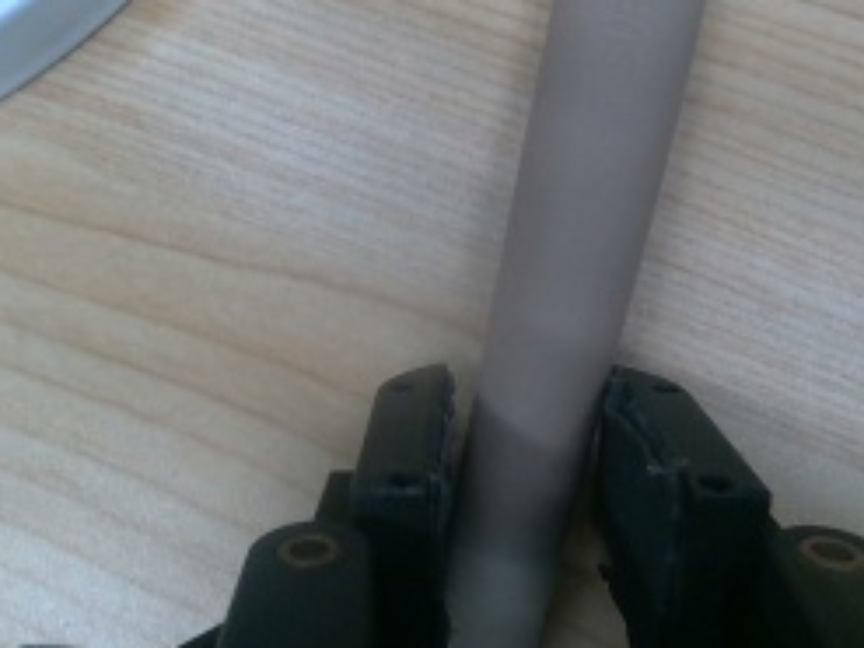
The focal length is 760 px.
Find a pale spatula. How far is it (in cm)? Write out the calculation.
Pixel: (575, 204)
Edges: (478, 384), (591, 409)
Span in pixels = √((591 - 478)² + (409 - 384)²) = 116 px
True span ≈ 1.3 cm
Distance = focal length · true span / span in pixels = 760 · 1.3 / 116 = 8.5 cm
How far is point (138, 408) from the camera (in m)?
0.115
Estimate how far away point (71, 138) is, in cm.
12.2
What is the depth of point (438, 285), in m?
0.117
